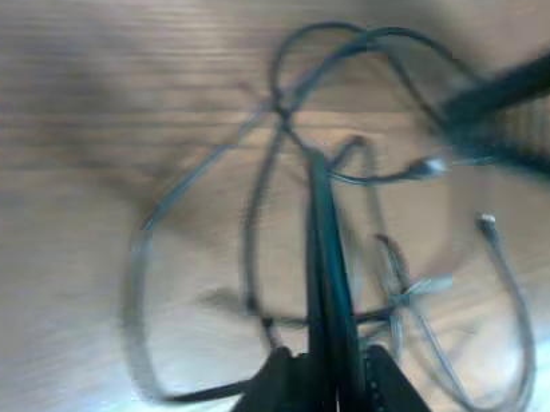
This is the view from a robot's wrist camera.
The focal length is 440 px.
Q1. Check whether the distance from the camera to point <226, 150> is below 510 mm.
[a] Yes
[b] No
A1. [a]

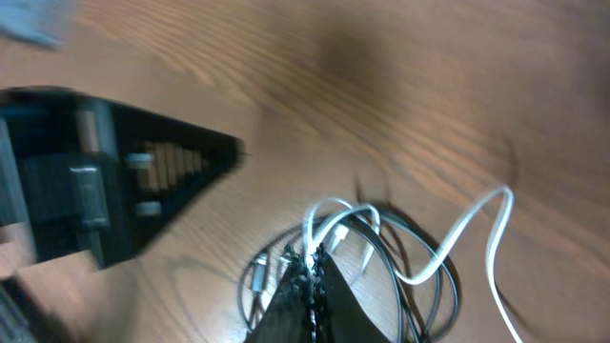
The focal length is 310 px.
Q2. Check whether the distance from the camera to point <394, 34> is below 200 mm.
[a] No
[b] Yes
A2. [a]

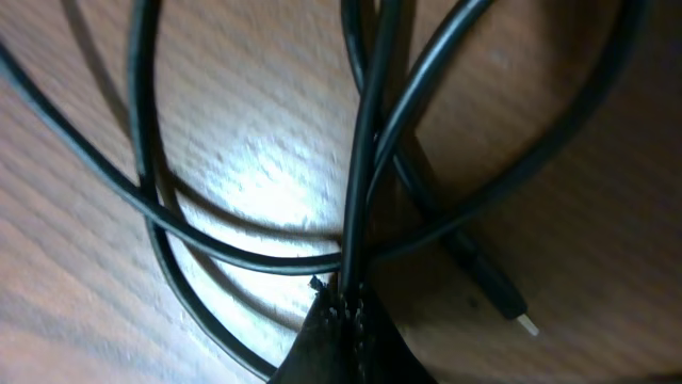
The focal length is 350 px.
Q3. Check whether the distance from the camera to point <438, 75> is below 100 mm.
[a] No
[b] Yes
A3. [b]

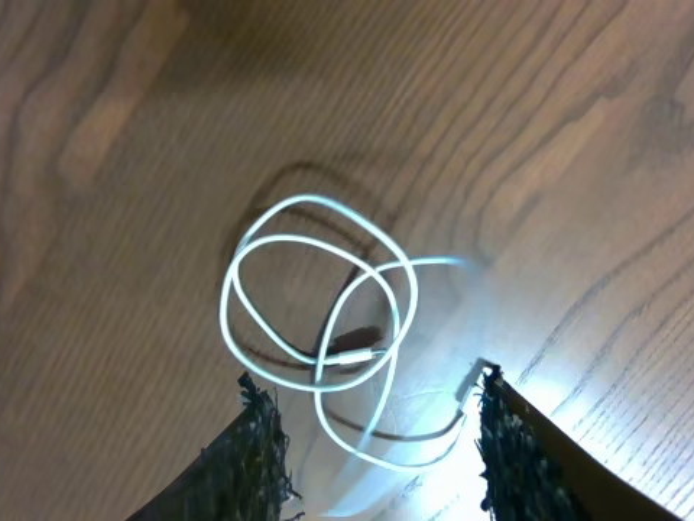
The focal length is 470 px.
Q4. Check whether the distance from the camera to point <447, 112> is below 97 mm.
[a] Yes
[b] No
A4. [b]

